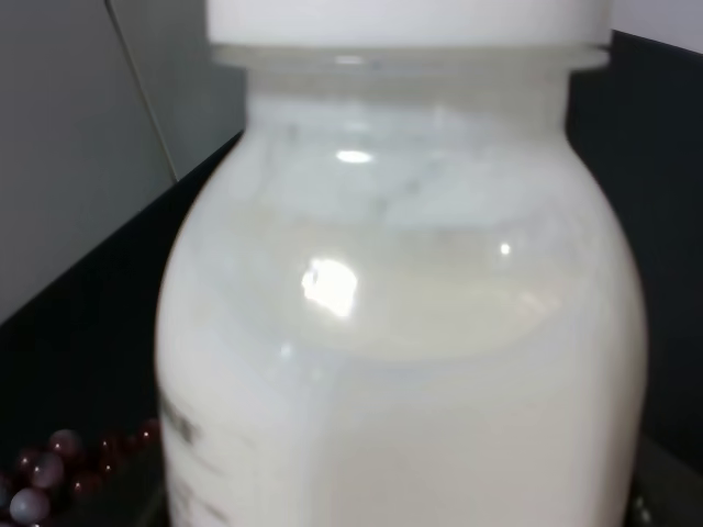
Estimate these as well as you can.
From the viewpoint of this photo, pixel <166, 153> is 0.594 metres away.
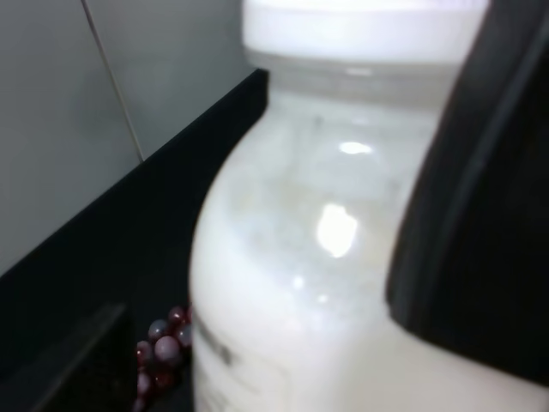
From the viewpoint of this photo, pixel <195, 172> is 0.581 metres away.
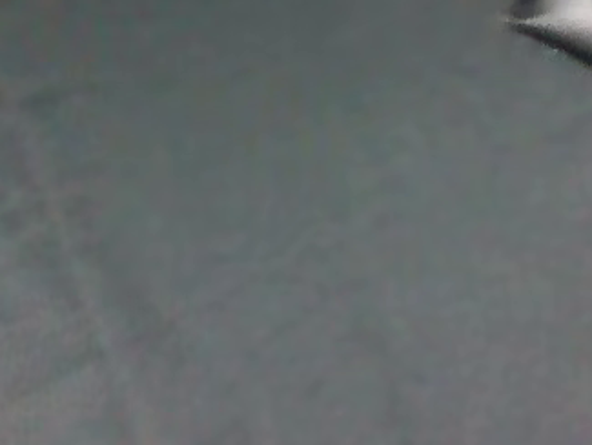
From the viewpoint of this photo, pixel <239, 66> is 0.449 metres away.
